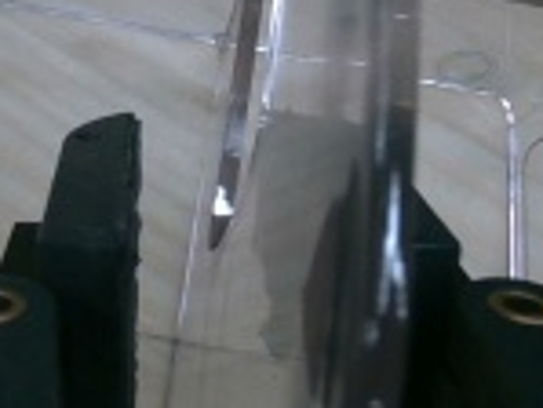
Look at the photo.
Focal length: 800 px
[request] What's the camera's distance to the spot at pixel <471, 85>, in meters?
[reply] 0.227 meters
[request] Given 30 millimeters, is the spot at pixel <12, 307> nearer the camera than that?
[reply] No
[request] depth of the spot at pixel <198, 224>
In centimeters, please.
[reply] 20.0 centimeters
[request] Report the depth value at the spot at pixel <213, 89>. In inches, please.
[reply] 8.3 inches
